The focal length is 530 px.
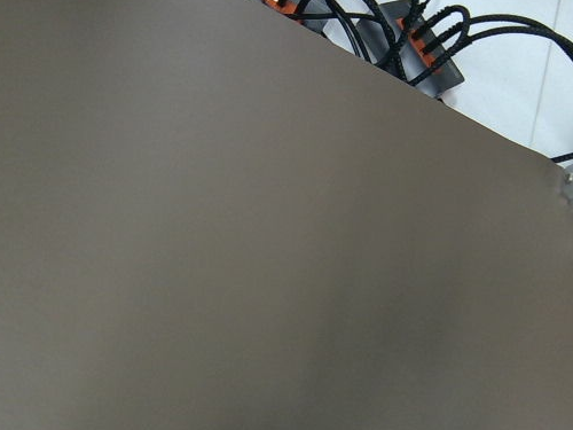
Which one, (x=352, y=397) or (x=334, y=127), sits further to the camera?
(x=334, y=127)

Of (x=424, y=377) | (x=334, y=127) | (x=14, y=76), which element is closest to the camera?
(x=14, y=76)

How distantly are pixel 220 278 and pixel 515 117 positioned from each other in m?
0.369

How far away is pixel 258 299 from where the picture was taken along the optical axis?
31.2 cm

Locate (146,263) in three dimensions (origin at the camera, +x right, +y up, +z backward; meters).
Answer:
(-0.078, -0.027, -0.297)

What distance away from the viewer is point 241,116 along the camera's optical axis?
1.128ft

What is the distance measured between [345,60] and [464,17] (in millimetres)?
111

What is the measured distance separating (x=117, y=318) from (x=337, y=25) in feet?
1.014

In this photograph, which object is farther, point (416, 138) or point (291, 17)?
point (291, 17)

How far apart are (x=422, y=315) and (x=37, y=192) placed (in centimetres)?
24.3

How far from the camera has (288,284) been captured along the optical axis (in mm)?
320

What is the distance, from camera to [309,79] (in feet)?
1.210

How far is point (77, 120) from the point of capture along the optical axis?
0.307 m

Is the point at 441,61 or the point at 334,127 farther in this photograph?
the point at 441,61

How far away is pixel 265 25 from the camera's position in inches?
14.53

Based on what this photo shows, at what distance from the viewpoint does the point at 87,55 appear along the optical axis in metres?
0.321

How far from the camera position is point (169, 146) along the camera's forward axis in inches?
12.65

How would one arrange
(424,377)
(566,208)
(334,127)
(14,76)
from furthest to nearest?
1. (566,208)
2. (334,127)
3. (424,377)
4. (14,76)

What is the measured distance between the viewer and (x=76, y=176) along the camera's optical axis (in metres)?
0.298

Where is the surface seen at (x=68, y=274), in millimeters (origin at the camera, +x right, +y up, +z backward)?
(-116, -32, -281)

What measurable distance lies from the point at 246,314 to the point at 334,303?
2.19 inches

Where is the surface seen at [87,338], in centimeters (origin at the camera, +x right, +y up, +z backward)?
(-10.3, -6.4, -27.5)

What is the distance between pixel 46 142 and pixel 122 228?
2.53 inches
